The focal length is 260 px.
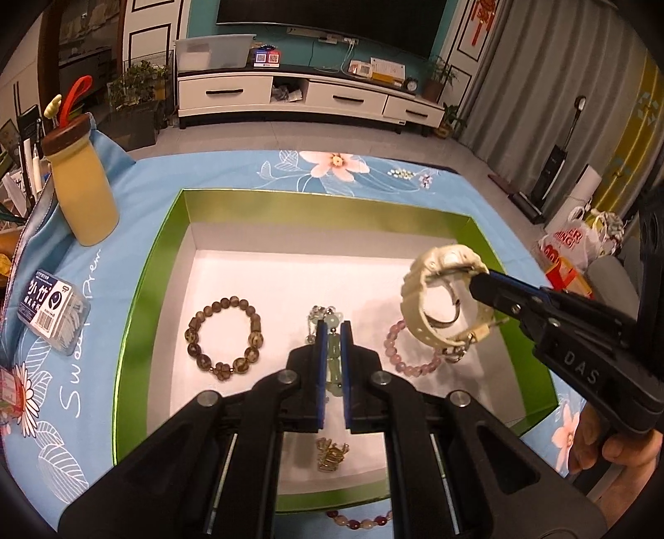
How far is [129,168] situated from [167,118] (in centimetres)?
151.6

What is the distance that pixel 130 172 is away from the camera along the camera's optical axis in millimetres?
275

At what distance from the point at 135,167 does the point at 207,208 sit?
240 millimetres

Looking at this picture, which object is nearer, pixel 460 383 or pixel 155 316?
pixel 155 316

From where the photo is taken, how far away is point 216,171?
1.020 ft

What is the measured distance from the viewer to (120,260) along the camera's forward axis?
0.638ft

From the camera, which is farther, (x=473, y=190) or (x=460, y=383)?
(x=473, y=190)

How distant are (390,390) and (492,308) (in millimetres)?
108

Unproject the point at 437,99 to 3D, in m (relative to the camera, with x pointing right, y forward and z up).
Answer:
(0.960, 1.831, 1.491)

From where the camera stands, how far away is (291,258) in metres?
0.241

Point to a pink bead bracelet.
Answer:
[403,357]

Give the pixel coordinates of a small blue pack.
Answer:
[52, 307]

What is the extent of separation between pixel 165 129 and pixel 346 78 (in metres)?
1.285

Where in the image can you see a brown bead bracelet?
[224,336]

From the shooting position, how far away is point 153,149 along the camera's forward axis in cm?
111.2

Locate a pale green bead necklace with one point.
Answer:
(332, 353)

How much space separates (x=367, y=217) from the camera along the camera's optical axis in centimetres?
22.0

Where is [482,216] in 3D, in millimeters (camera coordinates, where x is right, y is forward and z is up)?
(271, 397, 84)

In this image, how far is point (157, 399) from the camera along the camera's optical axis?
115mm

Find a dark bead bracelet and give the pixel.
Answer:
(364,523)

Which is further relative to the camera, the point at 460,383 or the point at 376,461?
the point at 460,383

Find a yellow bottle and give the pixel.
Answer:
(81, 187)

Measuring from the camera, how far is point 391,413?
0.062 meters
